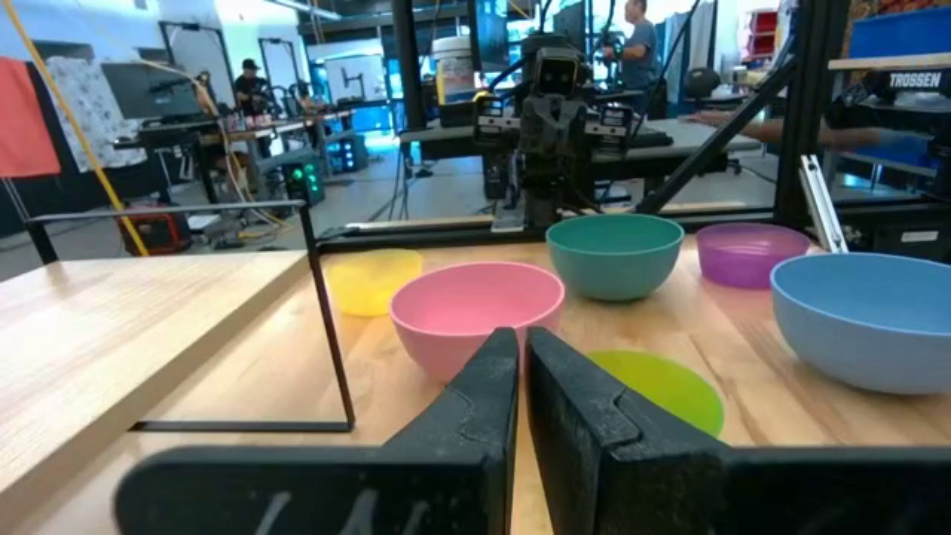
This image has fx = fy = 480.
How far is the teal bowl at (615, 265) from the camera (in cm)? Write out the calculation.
Real size ~ 12.5 cm
Opposite edges: (552, 257), (676, 257)
Size in pixels = 676 - 552 = 124 px
Depth = focal length * real size / size in pixels = 480 * 12.5 / 124 = 48.4 cm
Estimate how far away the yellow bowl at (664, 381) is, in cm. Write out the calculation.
Real size ~ 8.4 cm
Opposite edges: (613, 351), (723, 417)
Size in pixels = sqrt((723 - 613)**2 + (417 - 351)**2) = 128 px
Depth = focal length * real size / size in pixels = 480 * 8.4 / 128 = 31.5 cm
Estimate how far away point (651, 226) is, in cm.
56.4
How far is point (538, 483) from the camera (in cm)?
30.2
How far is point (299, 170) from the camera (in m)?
3.705
